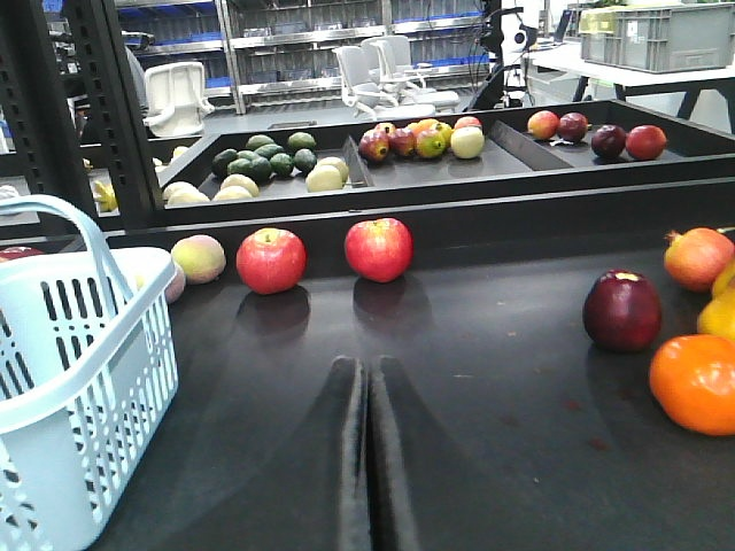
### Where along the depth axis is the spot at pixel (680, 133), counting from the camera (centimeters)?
129.2 centimeters

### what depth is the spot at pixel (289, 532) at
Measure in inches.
2.4 inches

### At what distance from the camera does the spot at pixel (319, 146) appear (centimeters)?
170.4 centimeters

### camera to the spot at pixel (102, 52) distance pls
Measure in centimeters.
84.1 centimeters

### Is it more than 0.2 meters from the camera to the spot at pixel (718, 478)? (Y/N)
Y

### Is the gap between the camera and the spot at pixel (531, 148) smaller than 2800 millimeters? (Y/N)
Y

